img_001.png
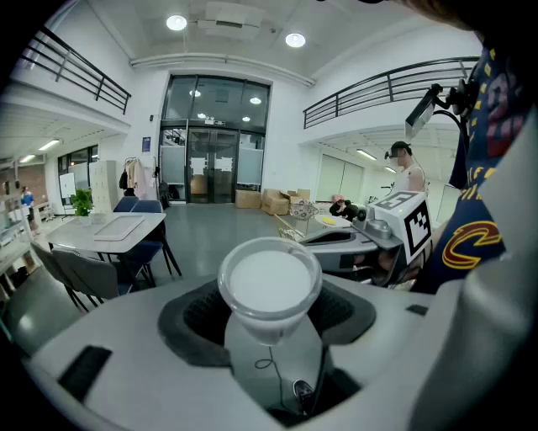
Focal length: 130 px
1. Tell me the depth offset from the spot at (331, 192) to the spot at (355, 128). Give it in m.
approximately -3.46m
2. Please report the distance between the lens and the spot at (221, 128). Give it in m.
approximately 3.54m
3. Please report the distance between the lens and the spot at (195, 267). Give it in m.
approximately 1.45m
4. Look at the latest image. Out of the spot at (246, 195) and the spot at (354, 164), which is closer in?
the spot at (246, 195)
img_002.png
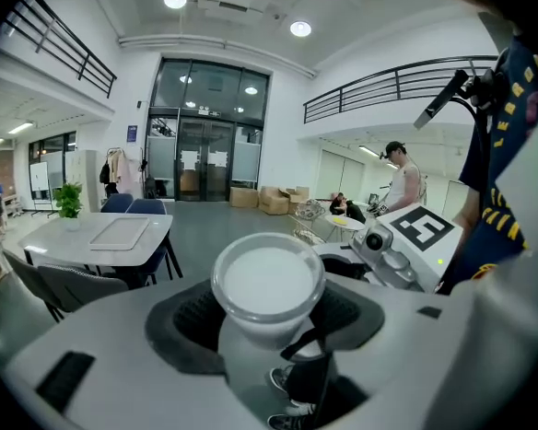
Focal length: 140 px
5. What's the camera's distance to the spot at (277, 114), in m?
approximately 3.81m
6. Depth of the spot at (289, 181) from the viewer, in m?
approximately 4.76m
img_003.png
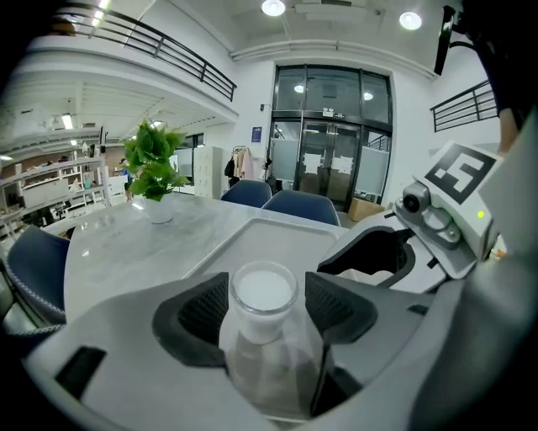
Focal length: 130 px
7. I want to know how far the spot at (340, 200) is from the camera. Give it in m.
approximately 3.37m
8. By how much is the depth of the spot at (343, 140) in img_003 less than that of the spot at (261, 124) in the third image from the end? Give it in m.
1.04m
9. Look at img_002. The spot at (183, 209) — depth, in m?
approximately 3.26m
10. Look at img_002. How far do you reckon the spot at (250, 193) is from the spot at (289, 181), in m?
approximately 1.55m
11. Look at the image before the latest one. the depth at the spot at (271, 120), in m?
approximately 3.81m
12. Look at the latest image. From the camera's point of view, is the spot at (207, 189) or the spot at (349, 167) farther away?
the spot at (207, 189)
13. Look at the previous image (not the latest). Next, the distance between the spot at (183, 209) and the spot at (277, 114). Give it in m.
approximately 4.00m
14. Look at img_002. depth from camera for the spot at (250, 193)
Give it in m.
approximately 4.06m
